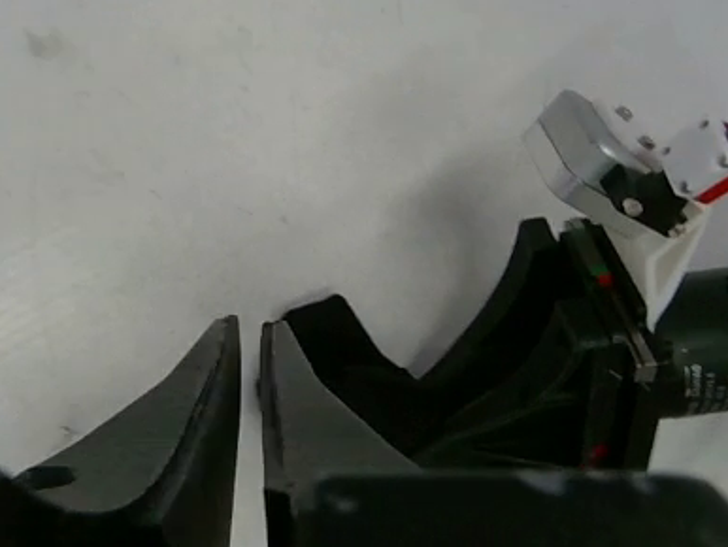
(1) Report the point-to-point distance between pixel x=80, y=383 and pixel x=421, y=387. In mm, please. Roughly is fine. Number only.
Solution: 147
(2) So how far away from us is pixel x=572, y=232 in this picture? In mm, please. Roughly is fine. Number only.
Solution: 302
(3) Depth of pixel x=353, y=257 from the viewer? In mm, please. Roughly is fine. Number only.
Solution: 370
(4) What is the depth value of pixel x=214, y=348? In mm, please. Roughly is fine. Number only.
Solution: 122
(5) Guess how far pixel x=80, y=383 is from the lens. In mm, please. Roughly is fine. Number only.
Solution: 306
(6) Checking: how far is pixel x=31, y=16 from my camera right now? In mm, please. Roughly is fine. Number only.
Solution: 311
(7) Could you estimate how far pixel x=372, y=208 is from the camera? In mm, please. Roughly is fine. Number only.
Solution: 378
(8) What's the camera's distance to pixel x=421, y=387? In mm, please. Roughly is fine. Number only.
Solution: 331
